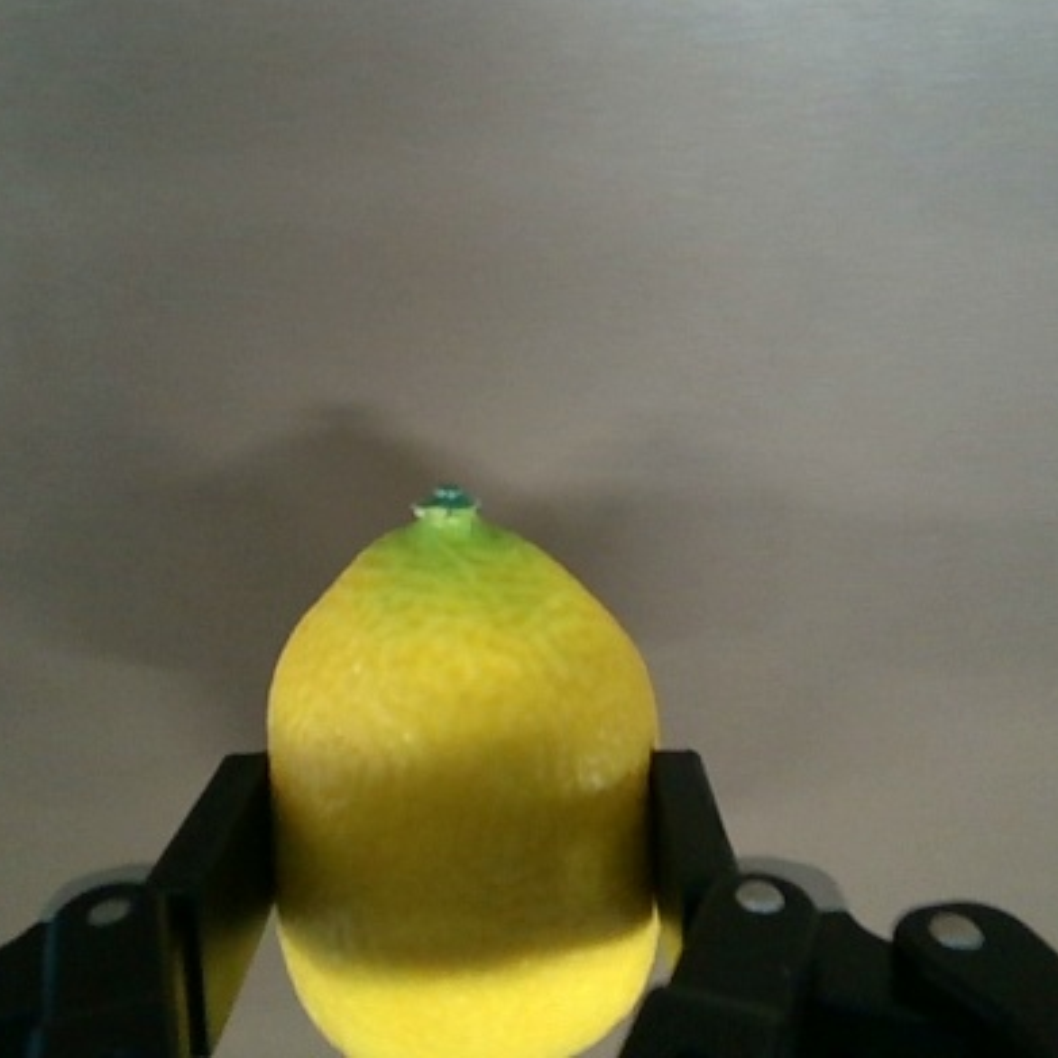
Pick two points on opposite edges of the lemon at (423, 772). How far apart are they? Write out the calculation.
Real size ≈ 5.4 cm
Edge pixels: (271, 772), (645, 772)
Size in the image = 645 - 271 = 374 px
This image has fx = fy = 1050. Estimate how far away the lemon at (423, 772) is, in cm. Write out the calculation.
Distance = focal length × real size / size in the image = 1050 × 5.4 / 374 = 15.2 cm
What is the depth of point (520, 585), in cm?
16.1
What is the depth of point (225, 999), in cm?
12.8
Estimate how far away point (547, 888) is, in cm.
14.1
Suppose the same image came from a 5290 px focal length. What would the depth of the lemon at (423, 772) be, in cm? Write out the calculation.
Distance = focal length × real size / size in the image = 5290 × 5.4 / 374 = 76.4 cm
